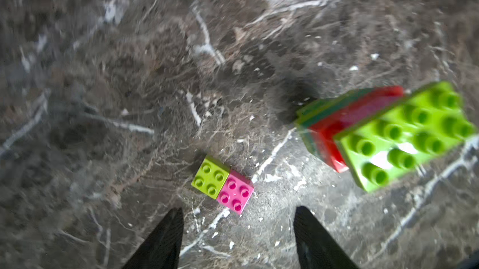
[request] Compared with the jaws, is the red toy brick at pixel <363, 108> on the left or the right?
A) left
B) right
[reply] B
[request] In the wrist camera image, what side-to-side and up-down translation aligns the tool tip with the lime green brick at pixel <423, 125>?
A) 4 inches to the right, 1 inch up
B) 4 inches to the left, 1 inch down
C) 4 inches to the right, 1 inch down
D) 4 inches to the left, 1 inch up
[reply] A
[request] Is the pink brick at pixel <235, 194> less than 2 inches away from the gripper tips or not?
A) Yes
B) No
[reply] B
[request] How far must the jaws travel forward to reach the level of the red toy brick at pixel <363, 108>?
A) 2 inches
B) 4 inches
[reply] A
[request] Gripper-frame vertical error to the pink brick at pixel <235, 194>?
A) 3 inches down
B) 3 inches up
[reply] A
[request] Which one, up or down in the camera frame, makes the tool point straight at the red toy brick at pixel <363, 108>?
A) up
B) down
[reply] A
